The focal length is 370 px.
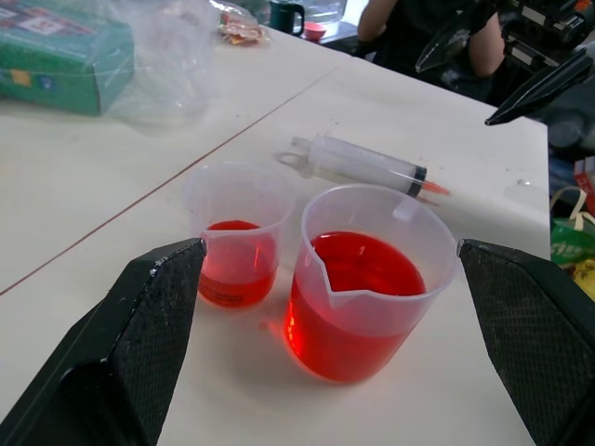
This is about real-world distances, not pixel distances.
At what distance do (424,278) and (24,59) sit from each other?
0.442m

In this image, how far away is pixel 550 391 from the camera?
64 millimetres

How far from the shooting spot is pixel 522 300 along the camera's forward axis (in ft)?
0.238

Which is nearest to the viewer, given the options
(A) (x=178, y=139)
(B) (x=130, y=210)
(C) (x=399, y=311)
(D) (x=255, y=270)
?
(C) (x=399, y=311)

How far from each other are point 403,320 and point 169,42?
463 mm

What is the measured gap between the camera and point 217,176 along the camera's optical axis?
0.264 m

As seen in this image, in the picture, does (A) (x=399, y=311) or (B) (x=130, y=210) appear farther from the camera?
(B) (x=130, y=210)

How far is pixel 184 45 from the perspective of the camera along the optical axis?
0.485m

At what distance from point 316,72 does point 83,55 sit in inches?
14.66

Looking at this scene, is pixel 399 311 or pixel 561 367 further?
pixel 399 311

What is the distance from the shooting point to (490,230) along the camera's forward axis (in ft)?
1.304

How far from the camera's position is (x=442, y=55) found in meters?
0.284

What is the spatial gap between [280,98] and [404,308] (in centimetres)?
42.3

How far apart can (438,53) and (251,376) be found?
0.273 metres

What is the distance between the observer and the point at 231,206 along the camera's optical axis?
279 millimetres

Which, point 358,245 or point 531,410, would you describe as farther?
point 358,245

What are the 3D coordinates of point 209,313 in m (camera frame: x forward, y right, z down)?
(0.267, -0.061, 0.065)

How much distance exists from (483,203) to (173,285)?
43.7 cm

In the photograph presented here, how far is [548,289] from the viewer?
68mm

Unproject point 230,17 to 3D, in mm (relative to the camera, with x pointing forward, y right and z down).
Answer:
(687, -121, -388)

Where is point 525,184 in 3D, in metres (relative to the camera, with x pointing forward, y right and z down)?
(0.486, 0.308, -0.052)

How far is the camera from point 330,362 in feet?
0.757

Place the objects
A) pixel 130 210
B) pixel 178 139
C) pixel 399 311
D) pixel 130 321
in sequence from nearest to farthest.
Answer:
pixel 130 321 < pixel 399 311 < pixel 130 210 < pixel 178 139
